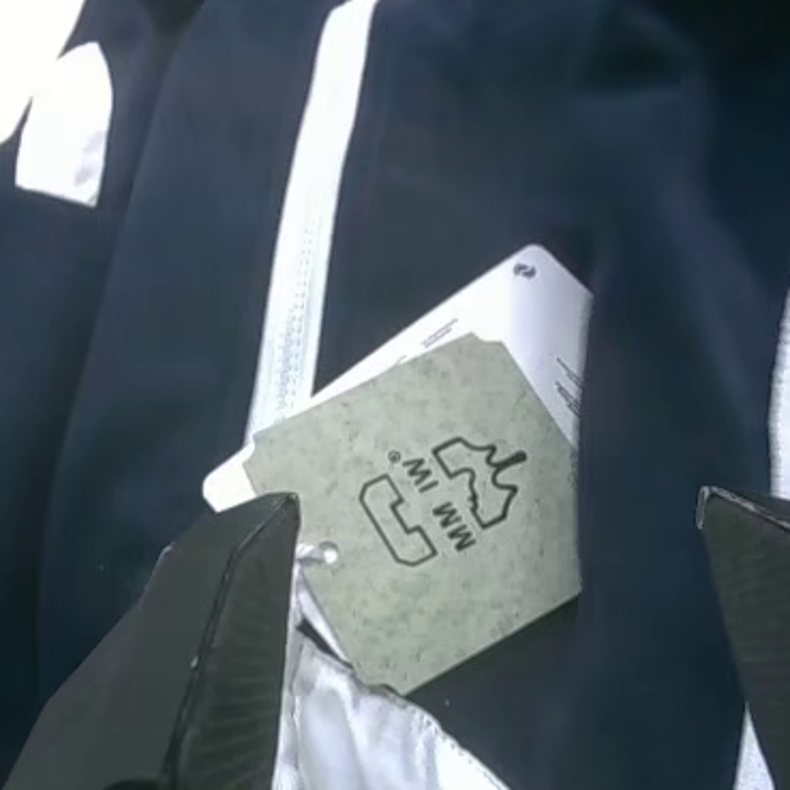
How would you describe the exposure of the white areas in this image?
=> Several white areas are very bright and appear overexposed.
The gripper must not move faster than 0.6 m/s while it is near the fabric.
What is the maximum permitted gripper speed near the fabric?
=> 0.6 m/s
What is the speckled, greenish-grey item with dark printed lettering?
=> It is a hang tag attached to the fabric item.
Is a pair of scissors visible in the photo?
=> No, it is not.
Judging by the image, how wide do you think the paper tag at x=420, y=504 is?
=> 2.4 in
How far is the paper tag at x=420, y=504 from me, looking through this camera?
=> 6.8 in
